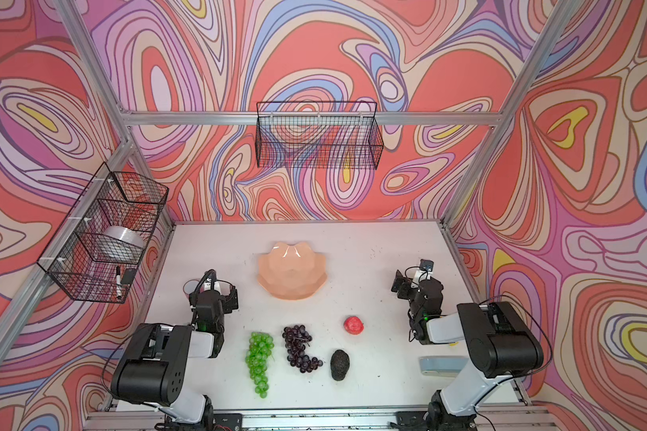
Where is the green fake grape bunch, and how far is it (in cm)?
(260, 343), 84.8 cm
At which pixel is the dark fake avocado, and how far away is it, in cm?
(340, 360), 81.6 cm
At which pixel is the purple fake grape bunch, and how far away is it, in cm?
(296, 338), 86.2 cm
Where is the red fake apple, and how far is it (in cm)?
(353, 325), 89.2 cm
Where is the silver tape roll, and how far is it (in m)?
(120, 237), 0.746 m
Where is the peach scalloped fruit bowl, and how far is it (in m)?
(287, 270), 1.076 m
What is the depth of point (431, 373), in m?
0.833
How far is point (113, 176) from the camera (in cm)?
83.8
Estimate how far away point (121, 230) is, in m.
0.754
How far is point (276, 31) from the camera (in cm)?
77.7
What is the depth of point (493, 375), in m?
0.500
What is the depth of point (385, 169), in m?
1.097
